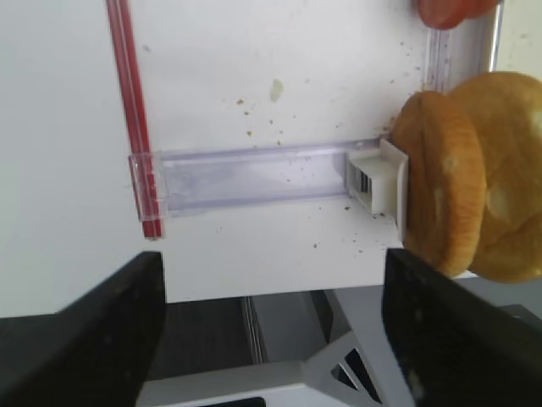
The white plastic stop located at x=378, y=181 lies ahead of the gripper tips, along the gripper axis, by 8.6 centimetres.
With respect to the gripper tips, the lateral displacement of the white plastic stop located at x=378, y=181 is 5.2 centimetres to the right.
